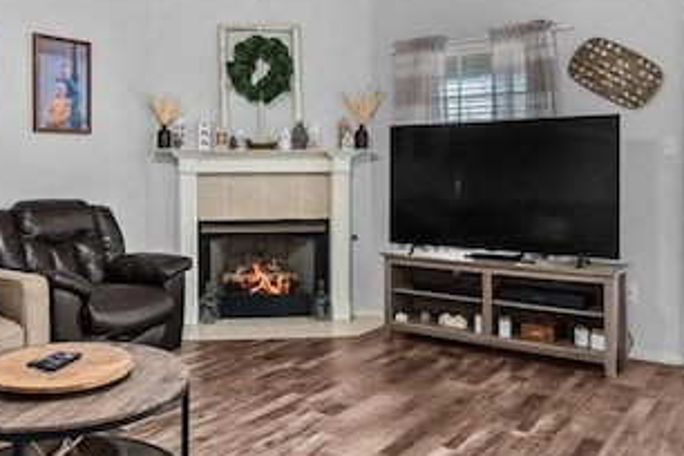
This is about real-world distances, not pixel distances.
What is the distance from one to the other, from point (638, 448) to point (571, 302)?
4.01 ft

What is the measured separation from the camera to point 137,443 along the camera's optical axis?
2.76 m

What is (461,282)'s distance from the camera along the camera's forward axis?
4.78 meters

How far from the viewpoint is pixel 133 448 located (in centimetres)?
272

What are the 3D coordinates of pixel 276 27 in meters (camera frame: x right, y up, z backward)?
(-0.52, 1.55, -5.26)

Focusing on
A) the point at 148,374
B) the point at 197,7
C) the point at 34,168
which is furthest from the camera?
the point at 197,7

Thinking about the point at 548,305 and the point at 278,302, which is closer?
the point at 548,305

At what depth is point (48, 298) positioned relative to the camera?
130 inches

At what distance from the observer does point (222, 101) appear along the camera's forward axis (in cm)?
523

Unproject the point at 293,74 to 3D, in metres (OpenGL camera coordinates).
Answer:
(-0.38, 1.19, -5.31)

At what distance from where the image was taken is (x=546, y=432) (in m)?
3.29

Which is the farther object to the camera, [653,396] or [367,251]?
[367,251]

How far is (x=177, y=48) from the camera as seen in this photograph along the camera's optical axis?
5134mm

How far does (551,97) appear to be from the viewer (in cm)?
464

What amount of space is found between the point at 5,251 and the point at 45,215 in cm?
36

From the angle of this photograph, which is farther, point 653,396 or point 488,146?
point 488,146

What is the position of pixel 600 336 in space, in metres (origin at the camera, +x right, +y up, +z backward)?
(1.45, -0.60, -4.27)

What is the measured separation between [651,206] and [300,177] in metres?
2.32

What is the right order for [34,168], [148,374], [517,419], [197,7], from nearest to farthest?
[148,374] < [517,419] < [34,168] < [197,7]

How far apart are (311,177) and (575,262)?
6.30ft

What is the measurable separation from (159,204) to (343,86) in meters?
1.69

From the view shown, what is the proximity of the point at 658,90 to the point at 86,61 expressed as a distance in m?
3.65

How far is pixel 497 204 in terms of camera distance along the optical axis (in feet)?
14.9
